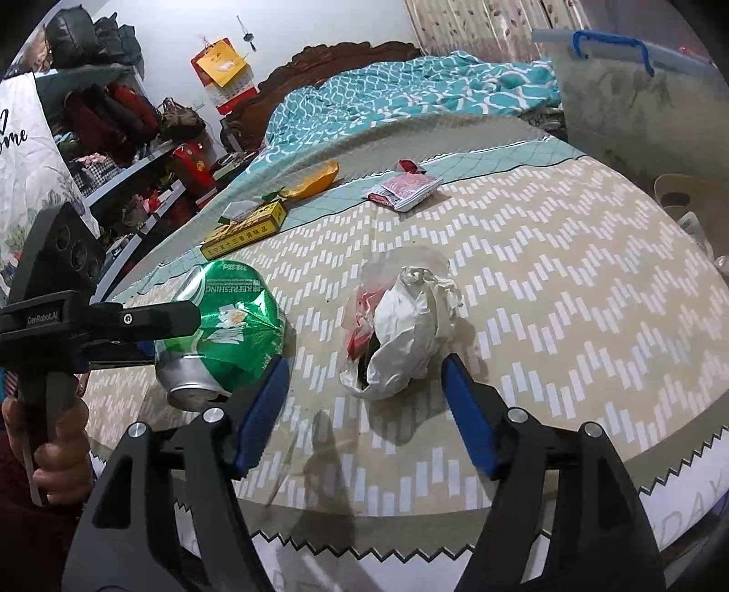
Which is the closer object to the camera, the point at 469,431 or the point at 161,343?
the point at 469,431

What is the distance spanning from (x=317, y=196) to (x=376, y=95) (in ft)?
4.98

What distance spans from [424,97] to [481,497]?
942 millimetres

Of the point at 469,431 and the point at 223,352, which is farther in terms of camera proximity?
the point at 223,352

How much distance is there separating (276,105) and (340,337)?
7.930 feet

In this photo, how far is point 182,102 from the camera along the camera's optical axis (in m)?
1.65

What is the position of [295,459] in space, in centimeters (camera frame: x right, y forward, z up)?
(-3.6, 12.7, -8.7)

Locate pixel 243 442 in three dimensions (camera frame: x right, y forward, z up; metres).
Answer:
(-0.034, 0.067, -0.043)

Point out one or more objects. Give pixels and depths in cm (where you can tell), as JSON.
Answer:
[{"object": "bedspread", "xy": [569, 296], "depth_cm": 13.3}, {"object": "crumpled wrapper", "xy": [405, 337], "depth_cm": 10.4}, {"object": "green can", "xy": [223, 328], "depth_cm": 13.7}, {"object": "white cloth", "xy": [27, 150]}]

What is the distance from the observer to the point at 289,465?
0.411ft

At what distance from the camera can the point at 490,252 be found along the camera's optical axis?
7.13 inches

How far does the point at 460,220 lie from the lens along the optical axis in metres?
0.22

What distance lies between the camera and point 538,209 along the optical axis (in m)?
0.19

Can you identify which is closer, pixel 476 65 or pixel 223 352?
pixel 223 352

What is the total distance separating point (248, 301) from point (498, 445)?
0.14 metres

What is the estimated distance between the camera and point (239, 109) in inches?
72.28

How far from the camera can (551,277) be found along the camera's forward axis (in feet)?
0.48

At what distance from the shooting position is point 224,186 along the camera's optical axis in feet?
6.20
